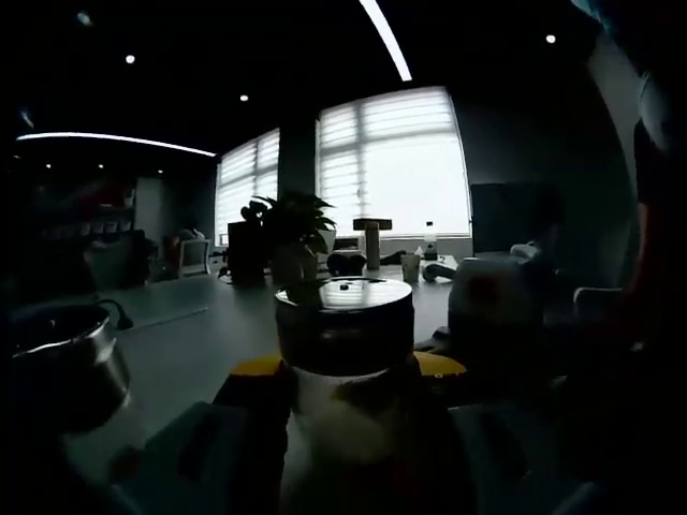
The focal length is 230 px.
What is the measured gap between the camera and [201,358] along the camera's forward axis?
0.727 ft

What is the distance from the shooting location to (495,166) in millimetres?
1809

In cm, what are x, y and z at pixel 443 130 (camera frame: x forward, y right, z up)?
(205.5, 101.1, 137.6)

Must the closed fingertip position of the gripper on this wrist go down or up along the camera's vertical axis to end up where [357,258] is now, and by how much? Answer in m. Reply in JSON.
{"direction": "up", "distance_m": 0.043}

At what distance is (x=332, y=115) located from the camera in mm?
2575

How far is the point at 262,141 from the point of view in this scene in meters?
3.064

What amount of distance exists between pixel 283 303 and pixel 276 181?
3.242 meters

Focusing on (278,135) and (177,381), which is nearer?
(177,381)

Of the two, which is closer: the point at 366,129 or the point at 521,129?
the point at 521,129

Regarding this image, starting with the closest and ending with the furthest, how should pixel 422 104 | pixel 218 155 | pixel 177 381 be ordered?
pixel 177 381, pixel 422 104, pixel 218 155

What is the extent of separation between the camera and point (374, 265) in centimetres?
105.3

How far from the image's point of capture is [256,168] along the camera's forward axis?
10.289ft

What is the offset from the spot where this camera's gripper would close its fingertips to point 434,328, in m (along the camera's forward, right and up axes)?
(0.202, 0.132, -0.064)

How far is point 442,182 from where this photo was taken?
2.133 meters

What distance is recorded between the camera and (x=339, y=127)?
8.343ft

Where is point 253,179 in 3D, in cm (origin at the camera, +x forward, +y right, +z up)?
(315.9, -152.5, 119.0)

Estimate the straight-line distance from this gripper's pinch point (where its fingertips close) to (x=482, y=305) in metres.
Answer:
0.098

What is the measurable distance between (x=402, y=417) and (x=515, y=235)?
206.0 cm

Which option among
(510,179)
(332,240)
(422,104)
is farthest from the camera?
(422,104)

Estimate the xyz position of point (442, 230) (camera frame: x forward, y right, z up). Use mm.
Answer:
(2180, 935, 264)

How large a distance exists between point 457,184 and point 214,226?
3.943 meters

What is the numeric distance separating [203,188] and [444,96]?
448.5cm

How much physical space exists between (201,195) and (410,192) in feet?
13.206

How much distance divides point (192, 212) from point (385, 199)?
407.7cm

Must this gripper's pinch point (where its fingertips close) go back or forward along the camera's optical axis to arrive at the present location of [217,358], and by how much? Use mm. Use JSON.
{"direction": "forward", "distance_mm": 105}

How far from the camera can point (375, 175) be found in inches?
95.41

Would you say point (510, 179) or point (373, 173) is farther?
point (373, 173)
